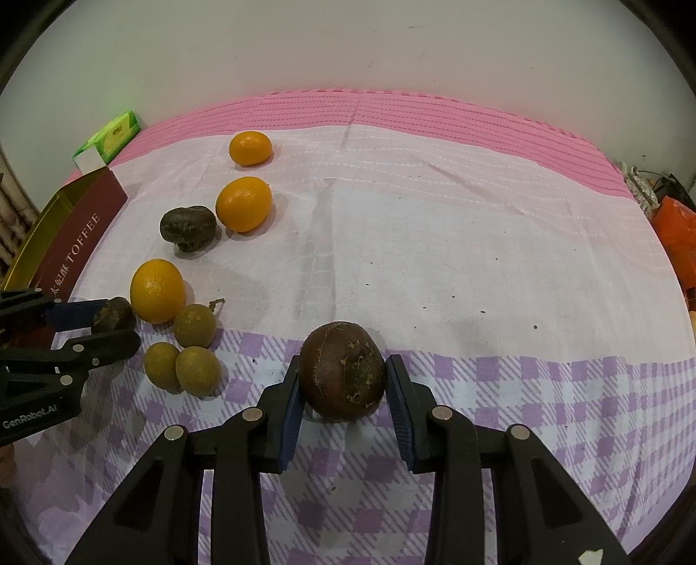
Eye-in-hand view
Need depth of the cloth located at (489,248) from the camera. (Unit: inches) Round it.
6 inches
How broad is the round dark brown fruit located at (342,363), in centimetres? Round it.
4 centimetres
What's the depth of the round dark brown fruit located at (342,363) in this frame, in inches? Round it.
4 inches
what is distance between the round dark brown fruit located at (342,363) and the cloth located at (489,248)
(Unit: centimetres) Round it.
13 centimetres
